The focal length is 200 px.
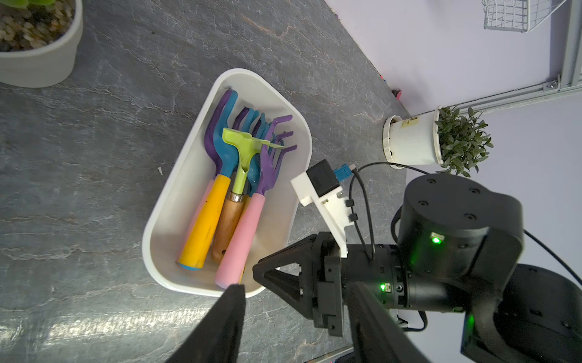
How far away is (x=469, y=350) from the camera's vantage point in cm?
15.4

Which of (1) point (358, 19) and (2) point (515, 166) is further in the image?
(2) point (515, 166)

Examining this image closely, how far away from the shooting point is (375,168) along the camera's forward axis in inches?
23.42

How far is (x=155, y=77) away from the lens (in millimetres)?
244

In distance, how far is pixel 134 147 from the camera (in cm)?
22.8

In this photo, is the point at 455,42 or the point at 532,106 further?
the point at 532,106

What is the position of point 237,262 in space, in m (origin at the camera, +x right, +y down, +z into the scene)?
(-0.063, 0.088, 0.229)

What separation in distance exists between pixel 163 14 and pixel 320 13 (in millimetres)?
337

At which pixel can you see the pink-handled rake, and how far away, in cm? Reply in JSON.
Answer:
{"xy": [242, 239], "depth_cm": 23.8}

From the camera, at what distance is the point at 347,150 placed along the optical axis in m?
0.50

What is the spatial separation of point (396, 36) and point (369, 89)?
0.13 metres

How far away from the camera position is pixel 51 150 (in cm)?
18.8

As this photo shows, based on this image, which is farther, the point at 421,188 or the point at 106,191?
the point at 106,191

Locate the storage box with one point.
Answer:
[188,163]

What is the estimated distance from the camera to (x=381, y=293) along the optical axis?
0.593 ft

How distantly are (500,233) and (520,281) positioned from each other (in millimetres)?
62

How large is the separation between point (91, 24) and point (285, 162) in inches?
10.42

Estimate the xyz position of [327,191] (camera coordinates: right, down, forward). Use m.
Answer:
(0.034, 0.011, 0.201)

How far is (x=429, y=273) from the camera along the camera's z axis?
159 mm
